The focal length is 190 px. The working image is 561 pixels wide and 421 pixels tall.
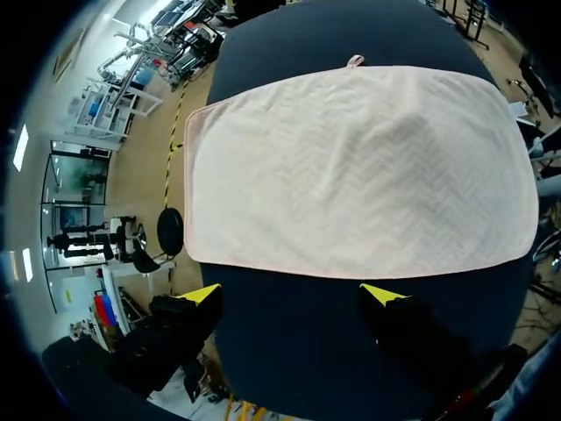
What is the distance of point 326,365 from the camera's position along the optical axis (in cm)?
24.4

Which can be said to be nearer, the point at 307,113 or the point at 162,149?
the point at 307,113

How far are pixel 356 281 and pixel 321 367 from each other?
18.4 cm

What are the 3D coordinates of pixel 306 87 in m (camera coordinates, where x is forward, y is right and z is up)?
(0.262, 0.031, 0.224)

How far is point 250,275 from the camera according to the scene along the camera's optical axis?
0.30 meters

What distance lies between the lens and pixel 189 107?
4.869ft

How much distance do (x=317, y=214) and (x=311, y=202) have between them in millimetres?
19

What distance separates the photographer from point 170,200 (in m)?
1.53

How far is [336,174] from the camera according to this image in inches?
9.67

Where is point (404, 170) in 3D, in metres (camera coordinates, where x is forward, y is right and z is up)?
(0.209, 0.157, 0.063)

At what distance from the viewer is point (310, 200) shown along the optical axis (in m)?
0.26

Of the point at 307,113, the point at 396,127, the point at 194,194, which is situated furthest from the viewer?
the point at 194,194

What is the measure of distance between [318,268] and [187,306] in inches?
8.14

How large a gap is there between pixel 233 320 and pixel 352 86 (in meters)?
0.47

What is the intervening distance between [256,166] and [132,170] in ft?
9.60

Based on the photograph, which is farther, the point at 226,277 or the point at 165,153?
the point at 165,153

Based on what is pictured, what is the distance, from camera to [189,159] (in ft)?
1.14

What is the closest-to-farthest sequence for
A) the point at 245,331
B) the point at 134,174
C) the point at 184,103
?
the point at 245,331 < the point at 184,103 < the point at 134,174

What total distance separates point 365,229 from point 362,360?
0.735 feet

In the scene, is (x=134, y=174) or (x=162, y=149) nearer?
(x=162, y=149)

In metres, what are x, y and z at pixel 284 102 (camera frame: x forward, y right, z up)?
(0.276, -0.006, 0.199)

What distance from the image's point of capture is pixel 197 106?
143.3cm

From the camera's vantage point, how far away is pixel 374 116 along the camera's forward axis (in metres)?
0.22
